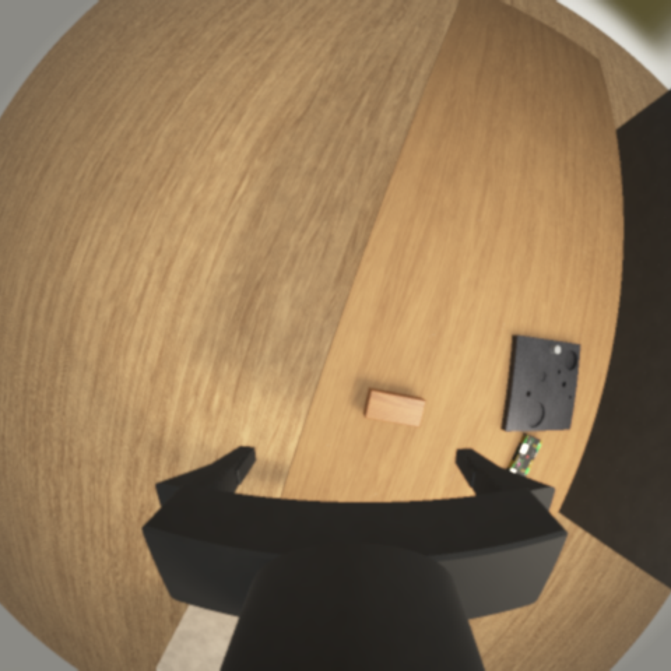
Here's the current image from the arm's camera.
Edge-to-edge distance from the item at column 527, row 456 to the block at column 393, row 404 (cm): 21.8
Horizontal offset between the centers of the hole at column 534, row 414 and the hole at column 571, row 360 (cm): 13.4
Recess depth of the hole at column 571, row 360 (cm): 1.2
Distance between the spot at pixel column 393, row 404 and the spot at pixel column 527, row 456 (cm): 29.8
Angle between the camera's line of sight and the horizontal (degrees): 88
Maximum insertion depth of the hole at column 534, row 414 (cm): 0.8
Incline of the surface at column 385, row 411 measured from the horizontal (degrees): 0
